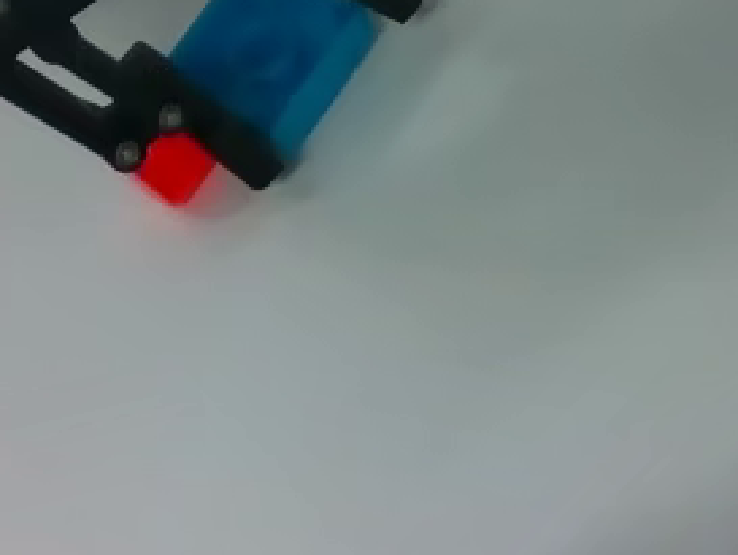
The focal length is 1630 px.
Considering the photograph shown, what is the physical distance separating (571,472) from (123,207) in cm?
10.9

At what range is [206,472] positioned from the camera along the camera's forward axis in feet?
0.981

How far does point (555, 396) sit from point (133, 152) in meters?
0.089

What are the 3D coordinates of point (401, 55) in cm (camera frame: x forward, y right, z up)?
(32.0, 0.6, 4.4)

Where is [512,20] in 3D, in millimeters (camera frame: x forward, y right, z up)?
(314, 28, 50)

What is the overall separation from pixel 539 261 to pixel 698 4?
0.190 ft

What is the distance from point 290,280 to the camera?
1.012 ft

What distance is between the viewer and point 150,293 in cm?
31.8

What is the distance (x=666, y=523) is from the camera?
0.267m

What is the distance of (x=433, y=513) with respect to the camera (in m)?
0.281

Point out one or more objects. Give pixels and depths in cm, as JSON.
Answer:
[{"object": "block", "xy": [279, 52], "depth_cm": 31.8}]

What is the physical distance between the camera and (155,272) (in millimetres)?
320

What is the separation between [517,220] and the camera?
0.975ft

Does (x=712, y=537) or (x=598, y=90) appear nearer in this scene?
(x=712, y=537)

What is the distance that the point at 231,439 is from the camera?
300 millimetres

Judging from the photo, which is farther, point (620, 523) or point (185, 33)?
point (185, 33)
